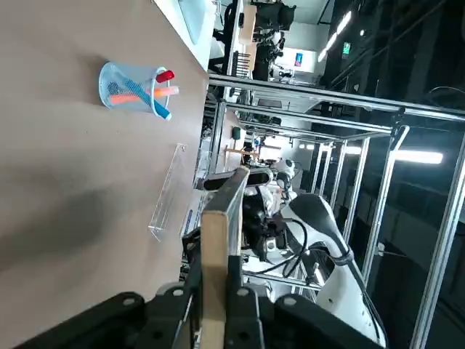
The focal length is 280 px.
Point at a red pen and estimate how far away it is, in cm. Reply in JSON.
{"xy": [167, 75], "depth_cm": 47.2}
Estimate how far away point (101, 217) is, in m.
0.565
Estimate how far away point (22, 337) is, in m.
0.405
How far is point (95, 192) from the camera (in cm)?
53.0
